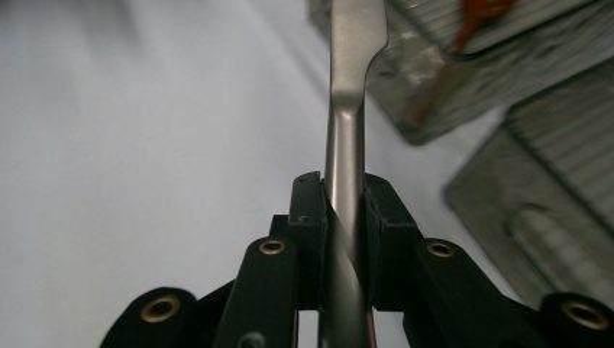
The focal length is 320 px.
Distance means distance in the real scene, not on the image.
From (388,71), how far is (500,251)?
115 mm

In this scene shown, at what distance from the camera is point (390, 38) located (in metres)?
0.170

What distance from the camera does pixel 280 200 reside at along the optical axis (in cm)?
19.2

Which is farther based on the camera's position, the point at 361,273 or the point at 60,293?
the point at 60,293

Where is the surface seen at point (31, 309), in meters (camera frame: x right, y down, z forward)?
(-0.149, 0.073, 0.169)

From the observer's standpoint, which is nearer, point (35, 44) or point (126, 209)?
point (126, 209)

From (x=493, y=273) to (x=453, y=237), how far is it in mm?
26

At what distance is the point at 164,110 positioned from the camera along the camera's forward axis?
0.227 meters

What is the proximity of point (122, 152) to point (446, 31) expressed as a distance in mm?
261

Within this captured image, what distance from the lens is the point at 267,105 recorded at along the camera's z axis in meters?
0.225

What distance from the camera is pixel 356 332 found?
0.078 meters

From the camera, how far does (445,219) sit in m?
0.182

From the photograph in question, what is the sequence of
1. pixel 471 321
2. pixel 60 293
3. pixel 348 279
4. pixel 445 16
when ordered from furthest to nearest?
pixel 445 16, pixel 60 293, pixel 348 279, pixel 471 321

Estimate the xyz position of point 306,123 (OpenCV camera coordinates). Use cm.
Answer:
(0.0, -3.4, 21.6)

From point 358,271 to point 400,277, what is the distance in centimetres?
1.4

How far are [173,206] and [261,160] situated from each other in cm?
6.1

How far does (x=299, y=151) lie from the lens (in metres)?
0.207

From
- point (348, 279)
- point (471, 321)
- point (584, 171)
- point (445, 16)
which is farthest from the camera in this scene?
point (445, 16)

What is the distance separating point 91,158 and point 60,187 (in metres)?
0.026

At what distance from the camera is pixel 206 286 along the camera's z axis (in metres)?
0.171

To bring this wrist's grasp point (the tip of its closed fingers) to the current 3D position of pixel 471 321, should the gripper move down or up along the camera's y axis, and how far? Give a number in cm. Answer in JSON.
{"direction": "down", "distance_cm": 1.7}

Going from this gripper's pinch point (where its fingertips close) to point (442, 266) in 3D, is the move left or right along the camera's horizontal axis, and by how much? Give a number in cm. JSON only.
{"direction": "right", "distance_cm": 1.9}

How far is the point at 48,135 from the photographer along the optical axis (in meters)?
0.221

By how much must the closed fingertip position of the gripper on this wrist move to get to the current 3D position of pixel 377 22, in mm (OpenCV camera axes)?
(23, -74, 28)

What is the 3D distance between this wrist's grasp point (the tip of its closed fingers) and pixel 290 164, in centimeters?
9.3

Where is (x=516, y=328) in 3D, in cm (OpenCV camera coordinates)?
(3.2, 2.4, 4.8)

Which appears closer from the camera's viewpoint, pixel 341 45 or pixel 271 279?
pixel 271 279
